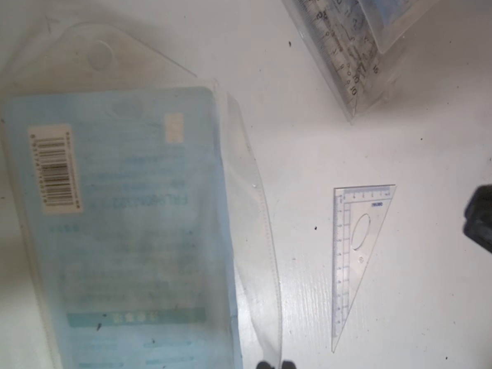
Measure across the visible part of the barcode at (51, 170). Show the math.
Real size ≈ 1.5 cm
Endpoints: (36, 172), (75, 167)
Size in the image = sqrt((75 - 36)^2 + (172 - 167)^2) = 39 px
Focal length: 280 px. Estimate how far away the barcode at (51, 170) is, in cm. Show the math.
Distance from the camera = focal length * real size / size in the image = 280 * 1.5 / 39 = 10.8 cm
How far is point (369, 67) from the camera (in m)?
0.198
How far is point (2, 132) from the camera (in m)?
0.104
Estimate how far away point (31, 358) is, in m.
0.118
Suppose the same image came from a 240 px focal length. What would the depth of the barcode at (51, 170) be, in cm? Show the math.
Distance from the camera = focal length * real size / size in the image = 240 * 1.5 / 39 = 9.2 cm
